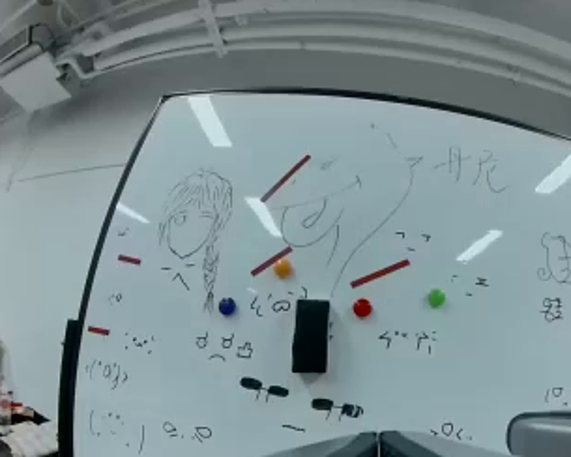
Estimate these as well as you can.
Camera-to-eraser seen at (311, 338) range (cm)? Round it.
Depth: 39cm.

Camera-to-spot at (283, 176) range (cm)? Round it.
Depth: 56cm.

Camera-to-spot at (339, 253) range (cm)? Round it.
Depth: 47cm.

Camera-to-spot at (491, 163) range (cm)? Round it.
Depth: 48cm.

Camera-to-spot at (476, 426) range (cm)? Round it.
Depth: 29cm.

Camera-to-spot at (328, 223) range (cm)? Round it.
Depth: 50cm.

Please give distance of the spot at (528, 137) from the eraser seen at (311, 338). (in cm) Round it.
63cm

